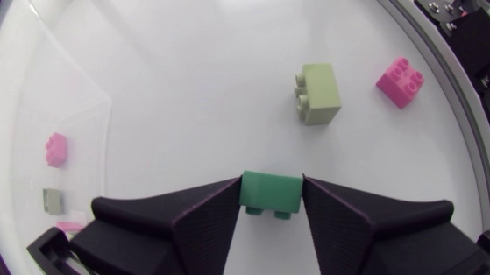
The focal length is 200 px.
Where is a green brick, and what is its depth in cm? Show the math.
Location: (272, 192)
Endpoints: (268, 210), (273, 174)
Apparent size = √((273 - 268)² + (210 - 174)²) = 36 px
Physical size ≈ 1.9 cm
Distance from the camera = focal length · physical size / apparent size = 200 · 1.9 / 36 = 10.6 cm
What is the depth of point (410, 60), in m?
0.157
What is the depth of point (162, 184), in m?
0.130
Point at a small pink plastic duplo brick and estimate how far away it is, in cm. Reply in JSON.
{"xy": [400, 82], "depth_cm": 12.9}
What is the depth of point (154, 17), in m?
0.187
